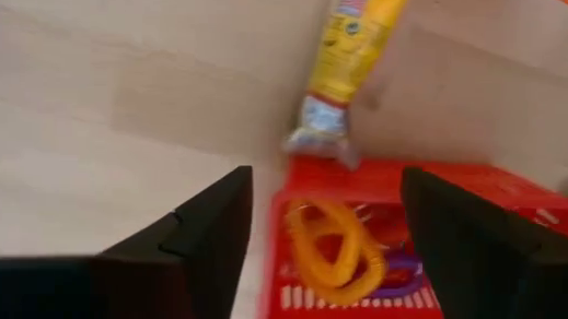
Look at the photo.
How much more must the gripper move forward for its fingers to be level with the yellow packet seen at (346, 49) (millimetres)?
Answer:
59
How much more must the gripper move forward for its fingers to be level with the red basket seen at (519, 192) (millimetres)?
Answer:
45
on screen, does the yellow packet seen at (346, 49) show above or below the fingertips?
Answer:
above
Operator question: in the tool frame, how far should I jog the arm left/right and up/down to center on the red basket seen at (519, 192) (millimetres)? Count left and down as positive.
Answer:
[-91, 32]
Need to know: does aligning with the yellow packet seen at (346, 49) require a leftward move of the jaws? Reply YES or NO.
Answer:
NO
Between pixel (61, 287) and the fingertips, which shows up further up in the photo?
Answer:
the fingertips
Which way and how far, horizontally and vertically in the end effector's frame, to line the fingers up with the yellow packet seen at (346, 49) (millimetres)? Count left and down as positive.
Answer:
[-10, -31]
